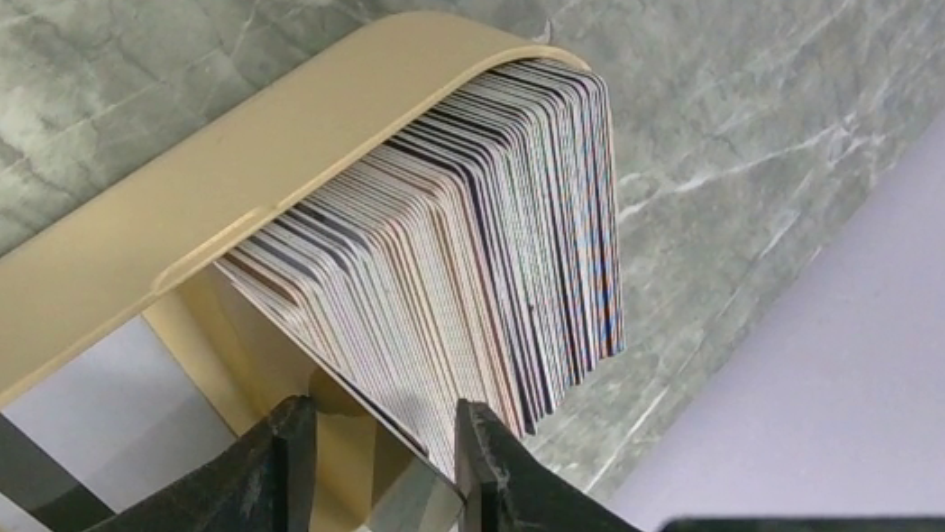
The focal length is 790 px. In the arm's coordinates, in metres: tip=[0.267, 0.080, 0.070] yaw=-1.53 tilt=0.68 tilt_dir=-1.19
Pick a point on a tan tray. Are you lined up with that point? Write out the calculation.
Tan tray: at (105, 269)
Going straight down, the gripper lands at: (375, 405)
Error right in the image ≈ -0.035 m
Error up in the image ≈ 0.030 m
Image right, in the arm's axes = (cos(yaw), sin(yaw)) = (cos(-1.53), sin(-1.53)) = (0.041, -0.999)
Image up, in the arm's axes = (-sin(yaw), cos(yaw)) = (0.999, 0.041)
Move = error right · image right + error up · image up = -0.035 · (0.041, -0.999) + 0.030 · (0.999, 0.041) = (0.029, 0.036) m
Goal = tip + move = (0.267, 0.080) + (0.029, 0.036) = (0.296, 0.116) m
Length of the move = √(0.029² + 0.036²) = 0.046 m
Lined up (within 0.02 m)? 0.046 ≥ 0.02, so no
